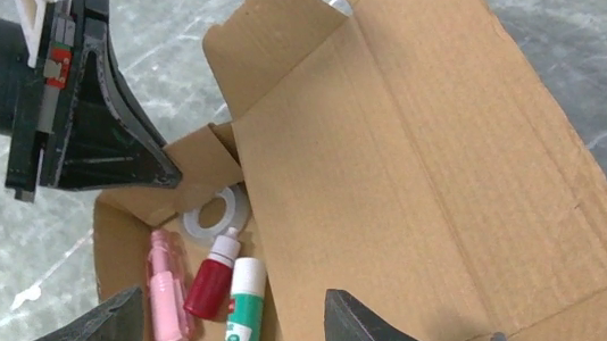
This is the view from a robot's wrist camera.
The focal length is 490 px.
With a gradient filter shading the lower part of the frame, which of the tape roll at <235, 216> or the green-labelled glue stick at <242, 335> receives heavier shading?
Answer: The green-labelled glue stick.
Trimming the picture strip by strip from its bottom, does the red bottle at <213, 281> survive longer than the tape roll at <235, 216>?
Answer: No.
